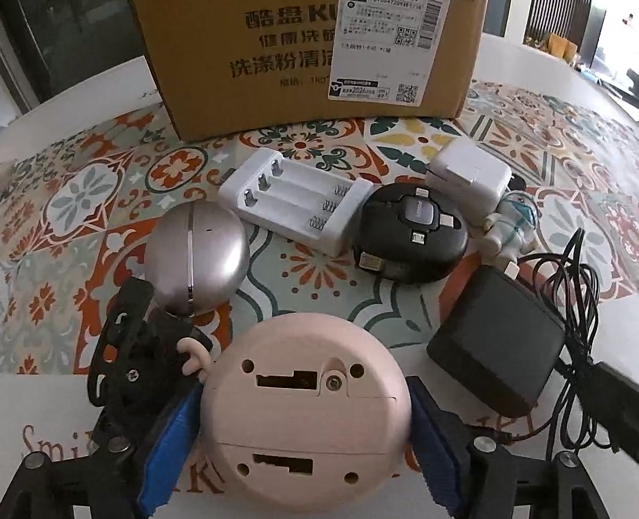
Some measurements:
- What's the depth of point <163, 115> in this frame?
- 27 cm
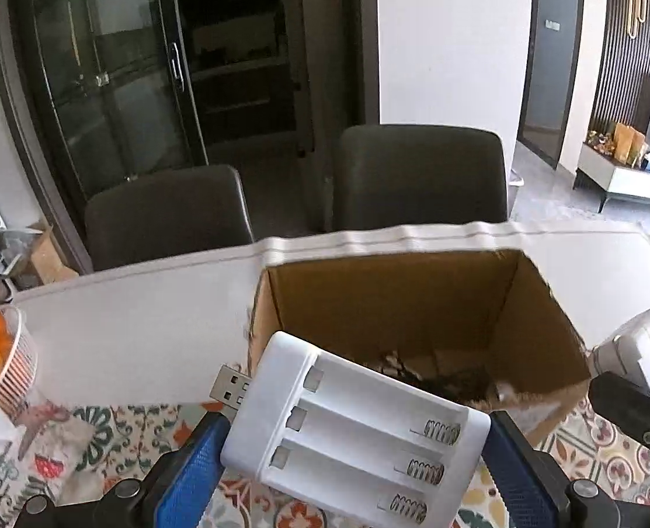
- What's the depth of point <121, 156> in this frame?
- 141 cm
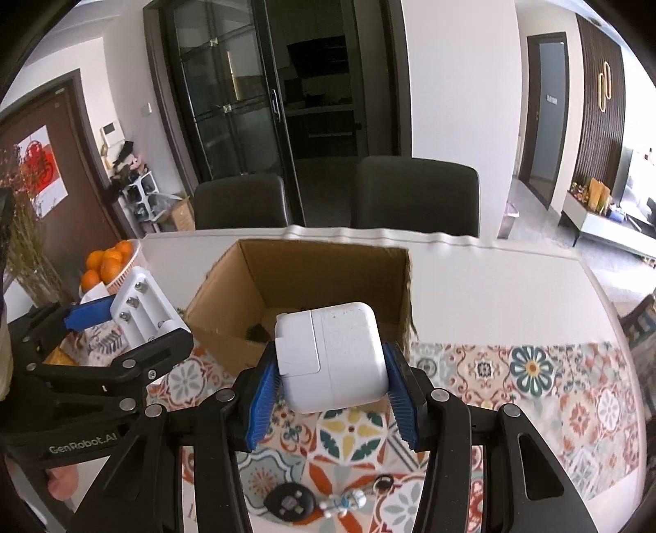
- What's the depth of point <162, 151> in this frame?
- 139 cm
